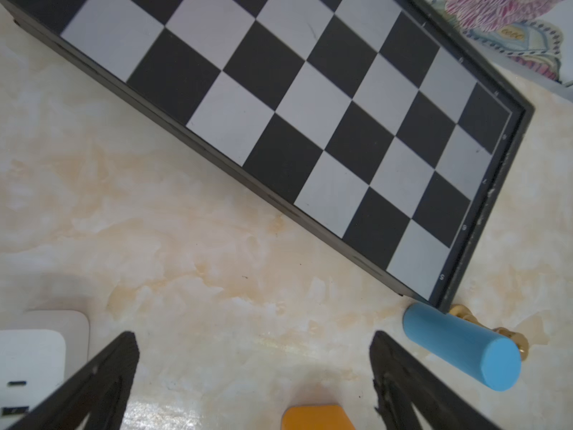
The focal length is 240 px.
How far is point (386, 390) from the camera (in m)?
0.085
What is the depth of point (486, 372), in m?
0.137
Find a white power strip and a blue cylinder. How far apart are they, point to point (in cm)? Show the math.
White power strip: pixel (22, 361), depth ≈ 12.2 cm
Blue cylinder: pixel (461, 346), depth ≈ 14.9 cm
Offset across the image ≈ 24.6 cm
Depth offset = 14.9 - 12.2 = 2.7 cm
Distance = √(offset across the image² + depth offset²) = √(24.6² + 2.7²) = 24.7 cm
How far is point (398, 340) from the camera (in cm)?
19.2
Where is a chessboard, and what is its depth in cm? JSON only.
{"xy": [323, 111], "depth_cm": 14.4}
